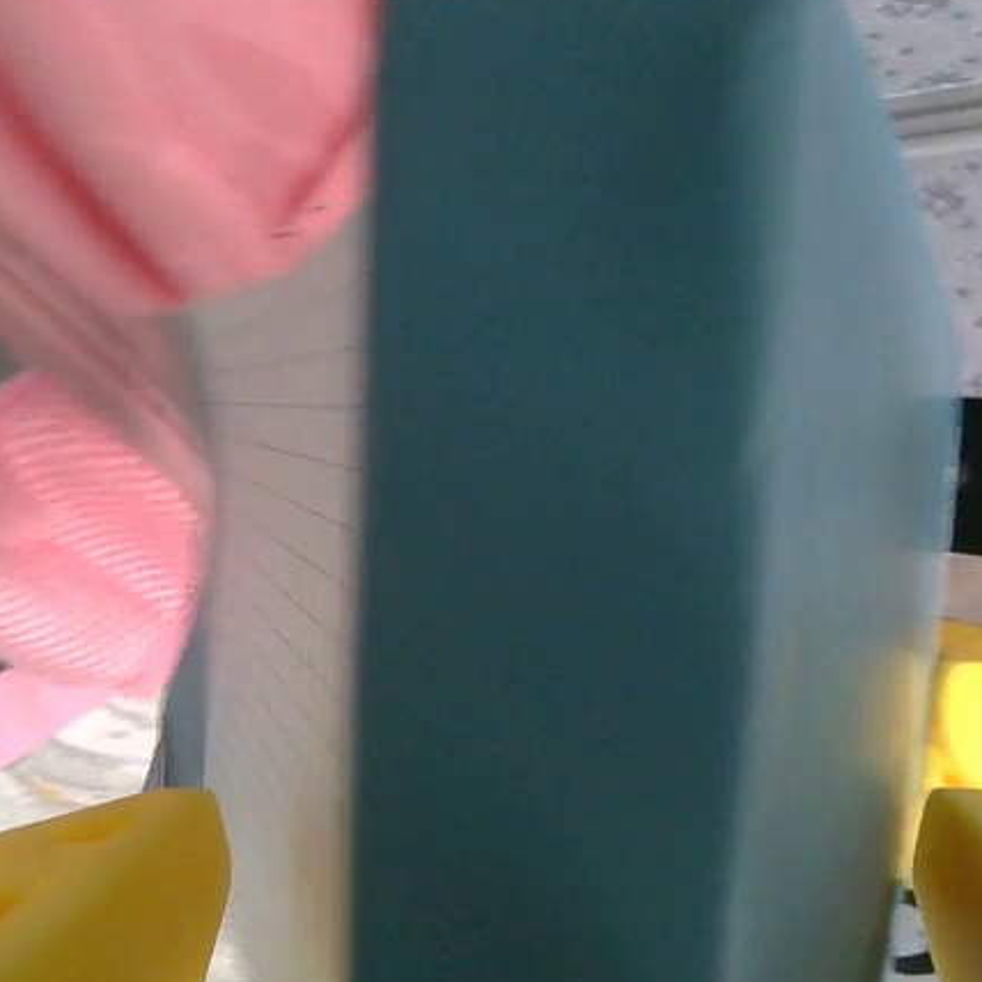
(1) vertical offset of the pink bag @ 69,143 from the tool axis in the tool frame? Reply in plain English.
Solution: Measured in the wrist cam image, the pink bag @ 69,143's vertical distance from the end effector's aim line is 6.2 cm up.
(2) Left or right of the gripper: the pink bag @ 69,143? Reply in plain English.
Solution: The pink bag @ 69,143 is positioned to the gripper's left.
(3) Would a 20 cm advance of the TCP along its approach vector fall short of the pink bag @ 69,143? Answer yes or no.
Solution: No
